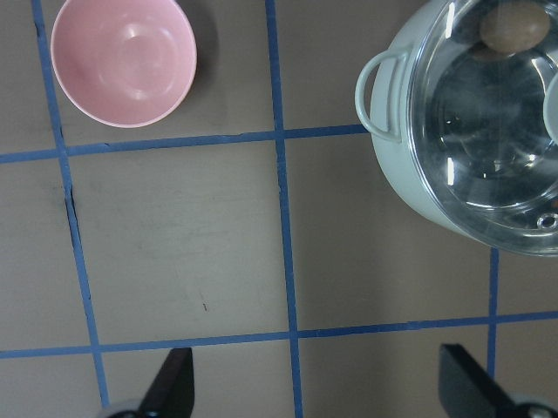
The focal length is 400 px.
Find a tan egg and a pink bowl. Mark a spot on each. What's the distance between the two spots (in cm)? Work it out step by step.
Tan egg: pixel (514, 26), depth: about 34.7 cm
Pink bowl: pixel (125, 56), depth: about 41.2 cm
Difference in the image plane: about 36.2 cm
Depth difference = 41.2 - 34.7 = 6.5 cm
Straight-line distance = sqrt(difference in the image plane^2 + depth difference^2) = sqrt(36.2^2 + 6.5^2) = 36.8 cm
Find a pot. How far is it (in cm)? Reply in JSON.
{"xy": [459, 119], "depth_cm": 40.1}
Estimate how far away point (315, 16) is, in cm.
41.6
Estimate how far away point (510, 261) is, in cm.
46.6
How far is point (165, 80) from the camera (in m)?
0.415
